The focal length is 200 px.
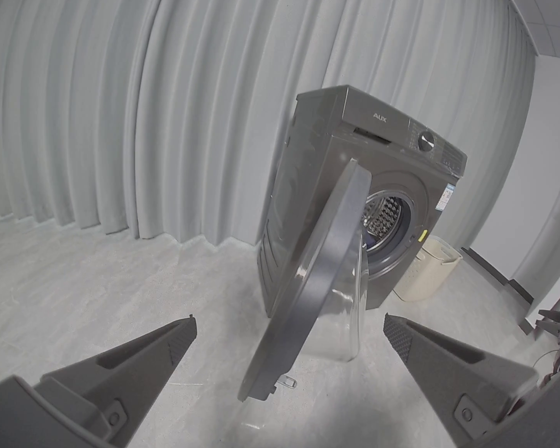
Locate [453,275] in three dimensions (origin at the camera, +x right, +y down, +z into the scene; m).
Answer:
(1.596, 0.491, 1.452)

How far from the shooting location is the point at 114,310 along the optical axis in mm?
600

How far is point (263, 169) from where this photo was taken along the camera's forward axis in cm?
96.2

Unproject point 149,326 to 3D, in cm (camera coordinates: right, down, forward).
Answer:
(-47.6, 37.4, 61.1)

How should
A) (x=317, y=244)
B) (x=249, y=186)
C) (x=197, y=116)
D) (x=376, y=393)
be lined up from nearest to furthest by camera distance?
(x=317, y=244)
(x=376, y=393)
(x=197, y=116)
(x=249, y=186)

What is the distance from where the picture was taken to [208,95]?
29.81 inches

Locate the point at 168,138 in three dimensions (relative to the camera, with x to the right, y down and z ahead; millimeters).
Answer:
(-511, -387, 808)

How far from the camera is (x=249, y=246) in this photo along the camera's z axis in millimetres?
1188

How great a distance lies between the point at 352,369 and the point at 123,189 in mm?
1312

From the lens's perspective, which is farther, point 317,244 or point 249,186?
point 249,186

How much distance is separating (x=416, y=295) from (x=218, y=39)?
1669mm

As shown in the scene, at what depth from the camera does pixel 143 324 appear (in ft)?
1.992

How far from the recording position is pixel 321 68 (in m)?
0.757

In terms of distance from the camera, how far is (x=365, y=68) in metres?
0.783

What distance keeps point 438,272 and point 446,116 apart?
1.043m

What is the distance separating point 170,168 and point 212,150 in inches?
8.74

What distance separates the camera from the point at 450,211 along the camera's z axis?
152.5 cm

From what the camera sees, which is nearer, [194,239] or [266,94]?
[266,94]

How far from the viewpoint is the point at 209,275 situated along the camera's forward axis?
0.910 metres

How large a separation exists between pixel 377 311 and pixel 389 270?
327 mm

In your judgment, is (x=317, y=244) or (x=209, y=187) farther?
(x=209, y=187)

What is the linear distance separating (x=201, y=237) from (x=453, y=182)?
126.2cm

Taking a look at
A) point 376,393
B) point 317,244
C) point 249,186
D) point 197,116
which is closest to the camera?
point 317,244
